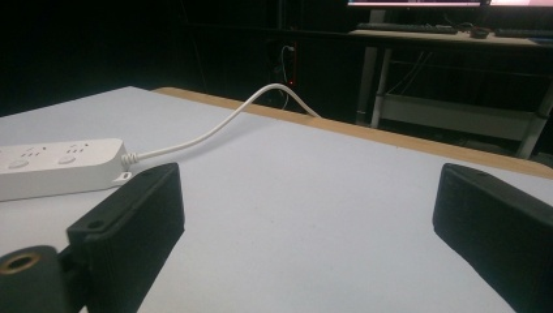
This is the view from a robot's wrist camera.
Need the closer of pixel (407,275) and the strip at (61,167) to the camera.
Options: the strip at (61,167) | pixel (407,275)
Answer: pixel (407,275)
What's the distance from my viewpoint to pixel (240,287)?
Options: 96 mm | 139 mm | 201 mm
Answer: 201 mm
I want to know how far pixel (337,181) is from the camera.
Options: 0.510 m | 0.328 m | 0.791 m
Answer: 0.328 m
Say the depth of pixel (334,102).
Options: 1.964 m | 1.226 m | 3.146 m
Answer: 1.964 m
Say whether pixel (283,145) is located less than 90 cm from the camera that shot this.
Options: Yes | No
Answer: Yes
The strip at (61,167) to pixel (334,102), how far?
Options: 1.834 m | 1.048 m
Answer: 1.834 m
